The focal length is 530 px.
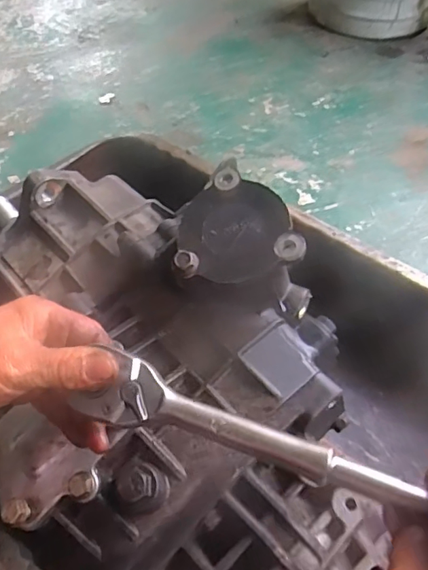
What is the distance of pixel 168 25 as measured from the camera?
1105 millimetres

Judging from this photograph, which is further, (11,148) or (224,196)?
(11,148)

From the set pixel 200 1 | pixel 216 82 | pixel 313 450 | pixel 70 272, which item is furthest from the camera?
pixel 200 1

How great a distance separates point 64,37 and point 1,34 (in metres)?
0.136

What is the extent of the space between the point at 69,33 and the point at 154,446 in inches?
39.61

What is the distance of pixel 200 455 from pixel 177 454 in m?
0.015

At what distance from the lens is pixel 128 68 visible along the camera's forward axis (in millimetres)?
989

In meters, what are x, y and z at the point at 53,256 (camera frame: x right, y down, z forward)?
(-0.137, -0.025, 0.442)

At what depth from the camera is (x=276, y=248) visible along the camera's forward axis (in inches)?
13.52

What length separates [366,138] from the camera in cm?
85.8

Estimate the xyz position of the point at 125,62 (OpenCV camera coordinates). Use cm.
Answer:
(-17.3, -43.4, 100.9)

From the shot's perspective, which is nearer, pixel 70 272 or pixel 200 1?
pixel 70 272

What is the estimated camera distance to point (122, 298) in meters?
0.399

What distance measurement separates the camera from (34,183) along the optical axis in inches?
17.31

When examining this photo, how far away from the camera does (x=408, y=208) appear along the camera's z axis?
0.748 m

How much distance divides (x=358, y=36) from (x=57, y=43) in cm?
60.9

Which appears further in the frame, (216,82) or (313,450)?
(216,82)

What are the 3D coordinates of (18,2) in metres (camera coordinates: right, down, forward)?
(-0.453, -0.656, 1.176)

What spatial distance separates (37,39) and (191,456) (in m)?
1.006

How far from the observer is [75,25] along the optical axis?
1102 millimetres

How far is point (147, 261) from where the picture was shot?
1.293ft

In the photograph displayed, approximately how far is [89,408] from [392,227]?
1.816 ft

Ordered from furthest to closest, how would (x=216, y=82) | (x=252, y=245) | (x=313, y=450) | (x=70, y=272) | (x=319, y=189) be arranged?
(x=216, y=82) > (x=319, y=189) > (x=70, y=272) > (x=252, y=245) > (x=313, y=450)
